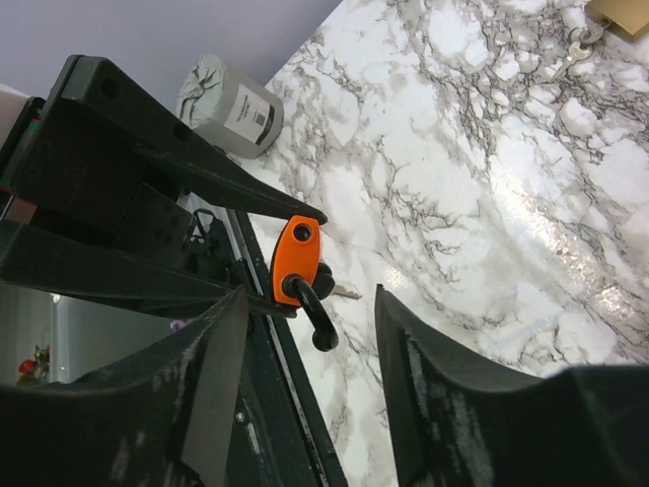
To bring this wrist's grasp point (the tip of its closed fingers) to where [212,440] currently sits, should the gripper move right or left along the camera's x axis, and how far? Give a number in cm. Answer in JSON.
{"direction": "left", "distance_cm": 2.1}

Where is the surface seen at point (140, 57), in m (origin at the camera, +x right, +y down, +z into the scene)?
(-0.273, -0.275, 0.576)

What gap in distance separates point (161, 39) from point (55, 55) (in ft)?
0.463

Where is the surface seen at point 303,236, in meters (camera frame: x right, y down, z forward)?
(-0.011, -0.004, 0.190)

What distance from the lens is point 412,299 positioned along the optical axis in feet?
1.305

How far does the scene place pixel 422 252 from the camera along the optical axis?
404mm

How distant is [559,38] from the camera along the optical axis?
1.229 ft

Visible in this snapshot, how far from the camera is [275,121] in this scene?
57.5 centimetres

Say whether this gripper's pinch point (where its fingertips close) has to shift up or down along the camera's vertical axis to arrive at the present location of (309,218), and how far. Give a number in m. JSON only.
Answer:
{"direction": "up", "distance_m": 0.032}

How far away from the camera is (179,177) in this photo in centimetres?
19.4

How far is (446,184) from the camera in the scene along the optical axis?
406mm

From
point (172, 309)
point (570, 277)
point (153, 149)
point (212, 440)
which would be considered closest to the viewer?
point (212, 440)

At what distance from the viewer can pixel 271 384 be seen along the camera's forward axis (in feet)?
1.567

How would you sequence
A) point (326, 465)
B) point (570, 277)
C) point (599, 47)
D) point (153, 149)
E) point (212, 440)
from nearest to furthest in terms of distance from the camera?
point (212, 440), point (153, 149), point (570, 277), point (599, 47), point (326, 465)

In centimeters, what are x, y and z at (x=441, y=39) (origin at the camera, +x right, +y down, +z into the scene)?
(13.2, -23.8, 45.6)

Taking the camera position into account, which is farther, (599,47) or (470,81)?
(470,81)

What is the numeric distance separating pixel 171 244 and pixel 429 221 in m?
0.269

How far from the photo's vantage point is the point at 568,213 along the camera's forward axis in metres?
0.333

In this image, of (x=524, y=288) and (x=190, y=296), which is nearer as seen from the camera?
(x=190, y=296)

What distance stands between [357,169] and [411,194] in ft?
0.275

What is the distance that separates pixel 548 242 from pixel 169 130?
1.011 ft

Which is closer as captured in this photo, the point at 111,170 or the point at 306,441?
the point at 111,170

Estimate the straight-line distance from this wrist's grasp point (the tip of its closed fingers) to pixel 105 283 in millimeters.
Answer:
83

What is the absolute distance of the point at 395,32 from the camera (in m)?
0.500

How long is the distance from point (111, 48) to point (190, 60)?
0.353 feet

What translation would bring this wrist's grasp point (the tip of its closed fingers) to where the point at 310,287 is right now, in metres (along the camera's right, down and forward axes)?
(-0.001, -0.001, 0.029)

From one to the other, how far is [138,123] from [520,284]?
1.030 ft
